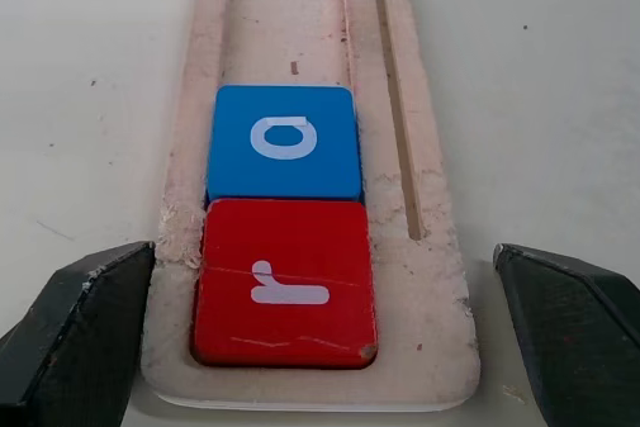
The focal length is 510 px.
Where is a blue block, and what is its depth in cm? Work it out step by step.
Location: (284, 141)
Opposite edges: (211, 143), (356, 142)
Size in the image = √((356 − 211)² + (143 − 142)²) = 145 px
Real size ≈ 3.1 cm
Depth = focal length × real size ÷ size in the image = 510 × 3.1 ÷ 145 = 10.9 cm
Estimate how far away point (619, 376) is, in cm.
6.5
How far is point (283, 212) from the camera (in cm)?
9.7
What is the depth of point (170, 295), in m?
0.09
